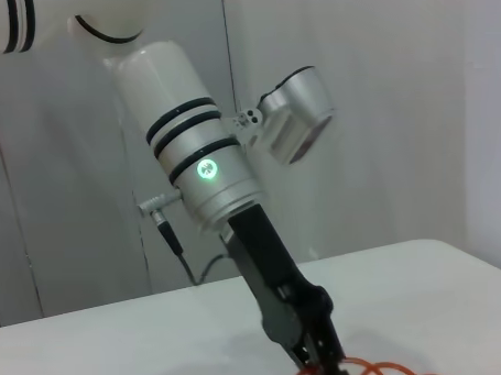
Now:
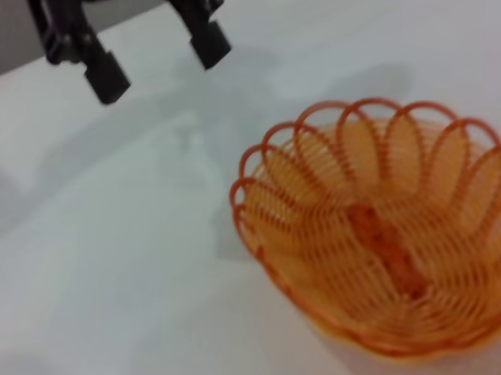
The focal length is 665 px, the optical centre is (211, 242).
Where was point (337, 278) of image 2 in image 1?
out of view
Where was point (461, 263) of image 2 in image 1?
out of view
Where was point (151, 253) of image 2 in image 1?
out of view
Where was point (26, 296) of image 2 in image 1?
out of view
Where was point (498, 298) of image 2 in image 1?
out of view
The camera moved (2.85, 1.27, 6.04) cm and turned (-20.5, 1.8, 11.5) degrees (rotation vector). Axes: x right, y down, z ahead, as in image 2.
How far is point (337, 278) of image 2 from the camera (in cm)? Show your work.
In image 1: out of view, so can't triangulate
Depth ≈ 35.2 cm
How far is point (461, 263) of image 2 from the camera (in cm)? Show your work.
In image 1: out of view, so can't triangulate
Depth ≈ 33.7 cm
